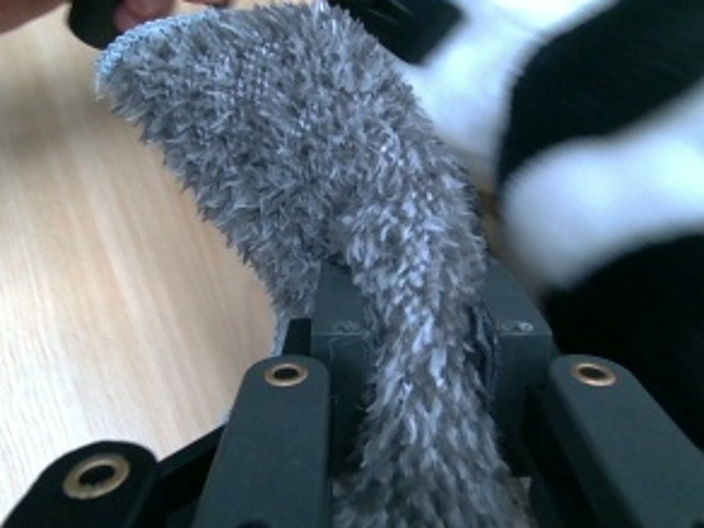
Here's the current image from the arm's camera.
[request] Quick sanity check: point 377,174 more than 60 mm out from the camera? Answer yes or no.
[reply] yes
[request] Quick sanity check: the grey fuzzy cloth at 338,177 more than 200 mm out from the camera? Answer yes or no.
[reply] no
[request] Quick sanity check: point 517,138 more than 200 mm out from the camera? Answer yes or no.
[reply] no
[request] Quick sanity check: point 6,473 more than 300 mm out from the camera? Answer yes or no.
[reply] no
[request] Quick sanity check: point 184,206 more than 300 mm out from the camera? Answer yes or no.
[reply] no
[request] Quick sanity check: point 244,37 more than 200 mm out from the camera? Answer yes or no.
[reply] no
